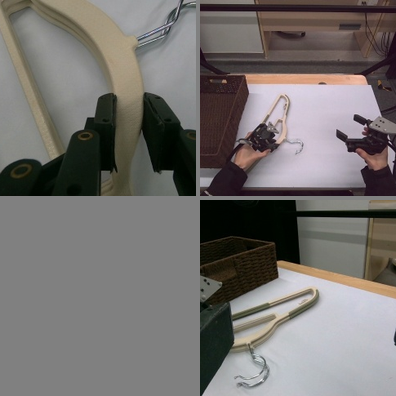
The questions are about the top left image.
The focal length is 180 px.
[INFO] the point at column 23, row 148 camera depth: 12.0 centimetres
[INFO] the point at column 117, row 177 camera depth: 8.8 centimetres
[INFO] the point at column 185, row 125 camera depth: 11.4 centimetres
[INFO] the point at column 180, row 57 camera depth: 12.3 centimetres
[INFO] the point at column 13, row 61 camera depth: 10.4 centimetres
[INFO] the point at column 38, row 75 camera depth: 12.9 centimetres
